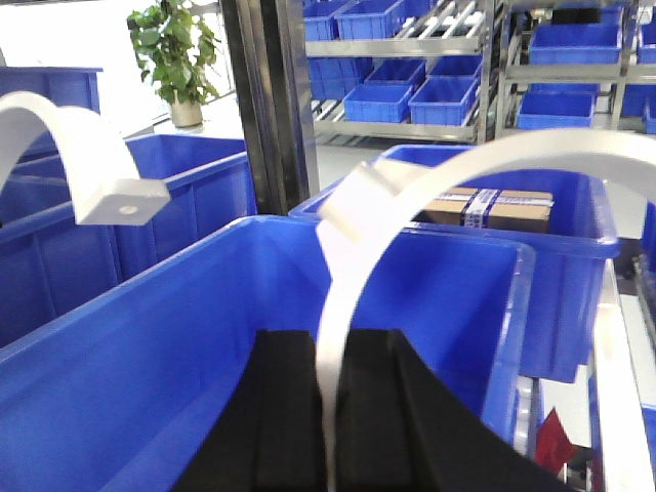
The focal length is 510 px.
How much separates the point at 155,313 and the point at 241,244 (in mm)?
140

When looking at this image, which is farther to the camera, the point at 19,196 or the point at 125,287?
the point at 19,196

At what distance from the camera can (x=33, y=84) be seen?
3.338ft

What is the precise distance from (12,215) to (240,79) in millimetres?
384

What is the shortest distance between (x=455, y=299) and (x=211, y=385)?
0.901 ft

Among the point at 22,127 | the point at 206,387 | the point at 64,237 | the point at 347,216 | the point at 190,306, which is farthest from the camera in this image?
the point at 64,237

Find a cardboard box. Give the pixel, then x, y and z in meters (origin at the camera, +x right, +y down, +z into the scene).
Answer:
(491, 208), at (0.254, -0.032, 0.838)

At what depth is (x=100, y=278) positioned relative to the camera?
0.675 metres

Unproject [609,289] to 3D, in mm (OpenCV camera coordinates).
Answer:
(371, 84, 705)

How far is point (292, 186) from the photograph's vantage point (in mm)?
872

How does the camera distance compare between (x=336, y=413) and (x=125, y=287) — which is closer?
(x=336, y=413)

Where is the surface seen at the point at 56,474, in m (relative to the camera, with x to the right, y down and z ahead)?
(-0.210, 0.184, 0.382)

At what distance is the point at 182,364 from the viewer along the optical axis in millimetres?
503

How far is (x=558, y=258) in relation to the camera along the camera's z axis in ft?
1.667

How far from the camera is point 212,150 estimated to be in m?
1.090

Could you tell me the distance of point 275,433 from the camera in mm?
83

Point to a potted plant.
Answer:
(175, 52)

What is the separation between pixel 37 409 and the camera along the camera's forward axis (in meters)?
0.360
